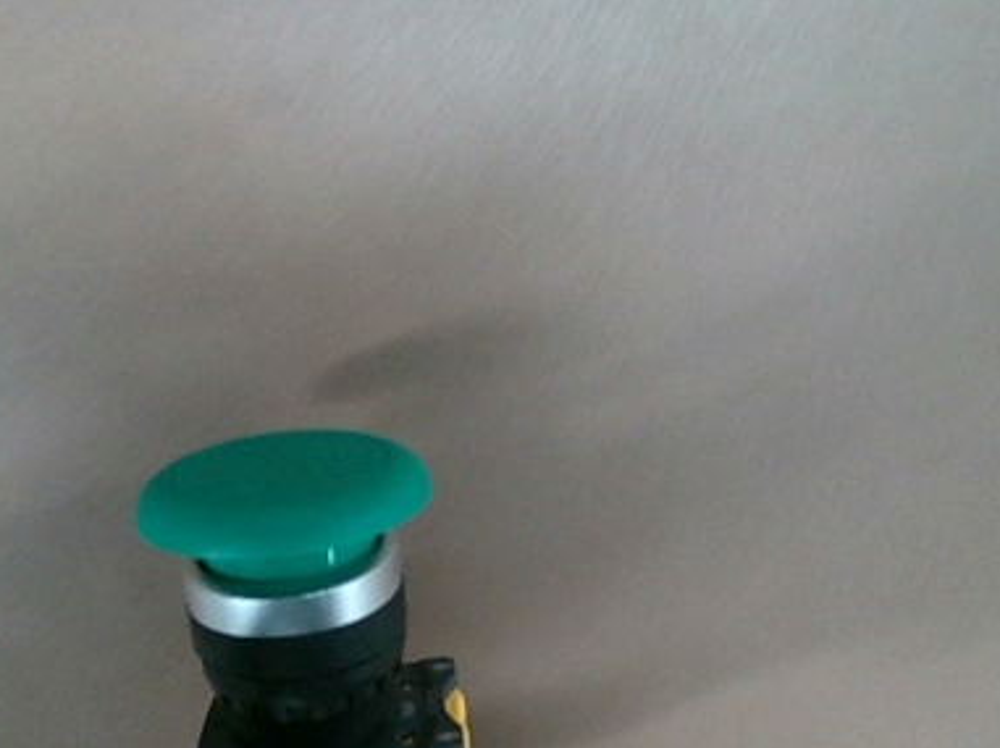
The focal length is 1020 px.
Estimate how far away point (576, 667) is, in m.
0.182
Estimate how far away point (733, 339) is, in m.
0.164
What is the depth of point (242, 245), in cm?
16.0
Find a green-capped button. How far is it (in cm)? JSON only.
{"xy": [282, 513], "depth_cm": 12.8}
